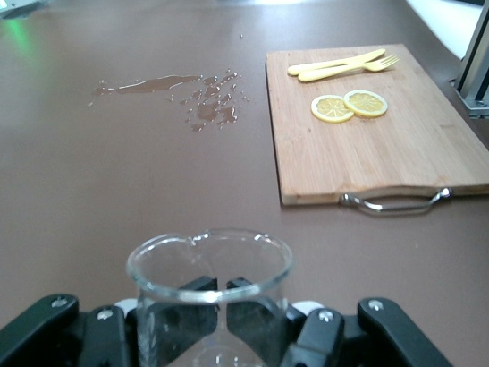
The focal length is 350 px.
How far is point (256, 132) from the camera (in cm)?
46.5
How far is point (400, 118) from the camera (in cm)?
44.0
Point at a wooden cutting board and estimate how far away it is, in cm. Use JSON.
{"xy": [419, 149], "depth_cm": 39.5}
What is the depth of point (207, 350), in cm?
9.9
